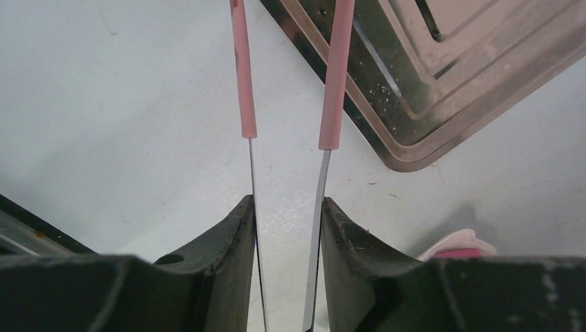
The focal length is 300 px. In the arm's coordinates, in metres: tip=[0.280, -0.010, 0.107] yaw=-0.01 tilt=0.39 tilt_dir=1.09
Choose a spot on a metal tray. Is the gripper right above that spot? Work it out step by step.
Metal tray: at (452, 58)
Going straight down, the gripper lands at: (268, 125)
Gap right in the image ≈ 0.148 m
Gap up in the image ≈ 0.045 m
Image right, in the arm's axes = (cos(yaw), sin(yaw)) = (cos(-0.01), sin(-0.01)) = (1.000, -0.010)
Image up, in the arm's axes = (-sin(yaw), cos(yaw)) = (0.010, 1.000)
Move = gap right × image right + gap up × image up = 0.148 × (1.000, -0.010) + 0.045 × (0.010, 1.000) = (0.148, 0.044) m
New position = tip + move = (0.280, -0.010) + (0.148, 0.044) = (0.428, 0.034) m
Distance to move = √(0.148² + 0.044²) = 0.154 m
Lined up (within 0.02 m)? 0.154 ≥ 0.02, so no
